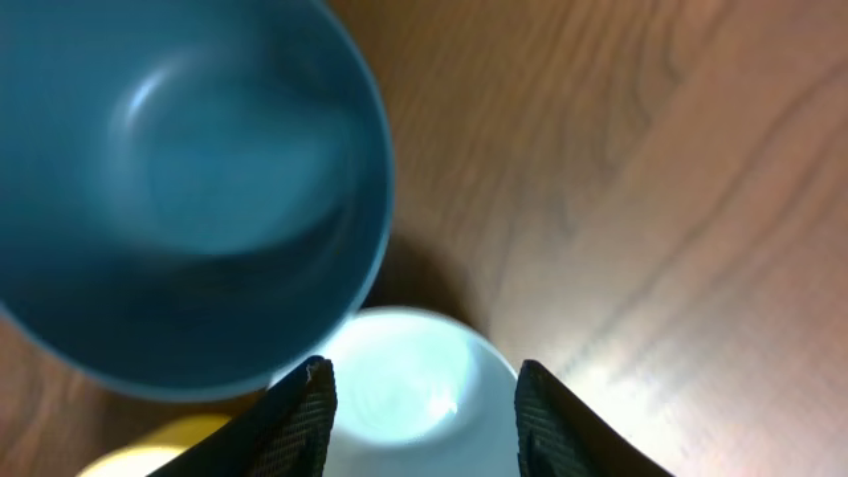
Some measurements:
(1) If you swept your gaze across the photo from one side edge to the other, which edge, right or left, should you start from to reach the dark blue bowl located at (x=195, y=147) as early as possible?
Solution: left
(2) Would a small pan to the left move the dark blue bowl located at (x=195, y=147) closer to the edge of the picture?
Solution: no
